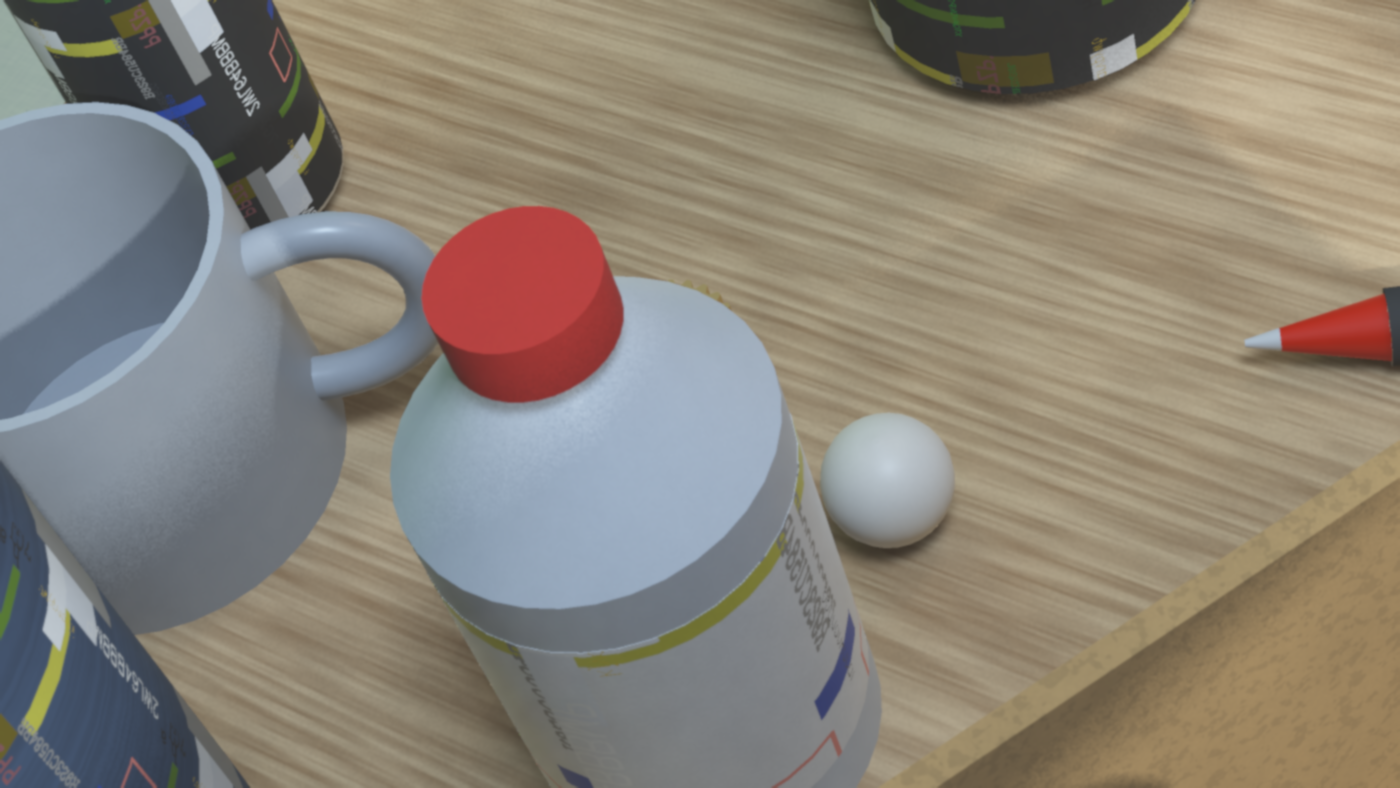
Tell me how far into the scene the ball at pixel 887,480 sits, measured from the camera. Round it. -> 52 cm
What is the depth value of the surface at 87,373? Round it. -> 61 cm
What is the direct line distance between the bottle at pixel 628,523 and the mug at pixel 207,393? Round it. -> 14 cm
